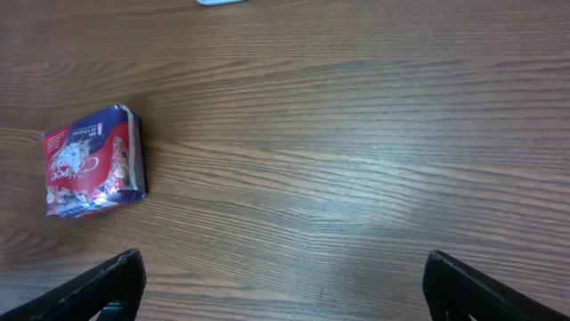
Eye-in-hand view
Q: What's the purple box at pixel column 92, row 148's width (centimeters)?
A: ~12.2cm
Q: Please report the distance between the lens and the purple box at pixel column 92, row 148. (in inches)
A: ~14.2in
